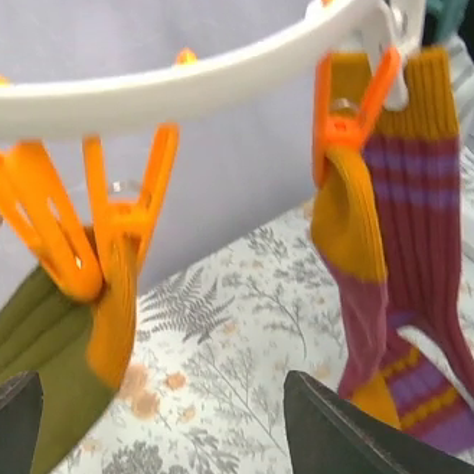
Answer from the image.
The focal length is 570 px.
If the gripper is at the image centre, which way, right or left, must it move in the image to get away from the white clip at (404, 7)?
Answer: Left
Suppose the right side of the image were blacked out. Would the white clip at (404, 7) be hidden?
Answer: Yes
